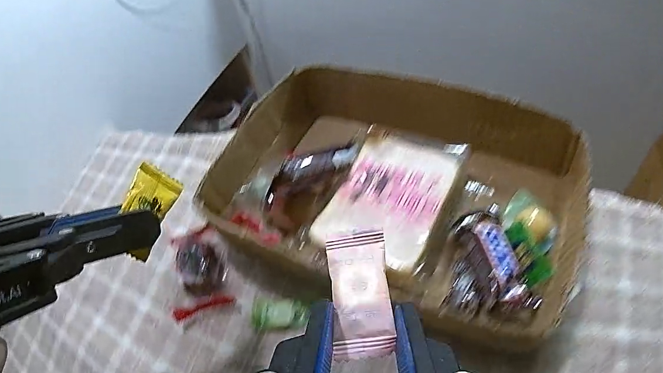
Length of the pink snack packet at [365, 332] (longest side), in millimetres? Roughly 46 mm.
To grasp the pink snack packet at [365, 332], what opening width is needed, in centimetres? Roughly 2.0 cm.
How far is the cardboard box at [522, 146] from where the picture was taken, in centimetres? Roughly 27.3 cm.
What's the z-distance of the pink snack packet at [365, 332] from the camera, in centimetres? Roughly 11.9 cm.
